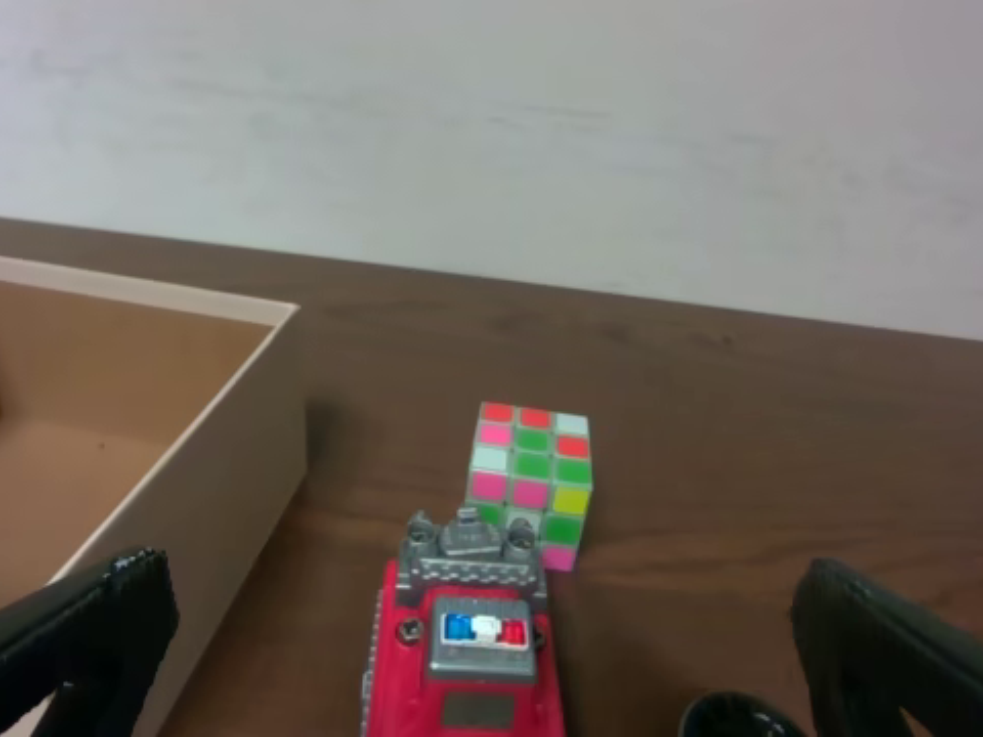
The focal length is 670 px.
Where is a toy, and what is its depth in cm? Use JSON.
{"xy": [529, 471], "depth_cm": 29.6}
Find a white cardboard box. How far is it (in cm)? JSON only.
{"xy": [64, 402], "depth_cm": 35.7}
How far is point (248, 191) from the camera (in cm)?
58.5
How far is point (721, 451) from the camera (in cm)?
41.9
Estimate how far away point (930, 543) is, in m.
0.366
